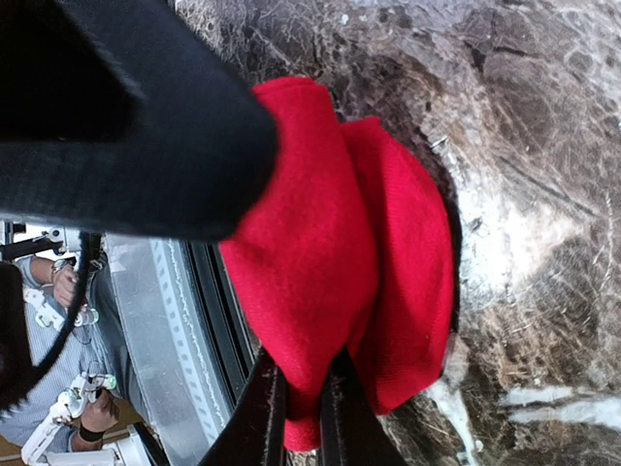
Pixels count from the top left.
> Is the fingertip distance to the red fabric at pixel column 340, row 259 shorter than 2 centimetres?
no
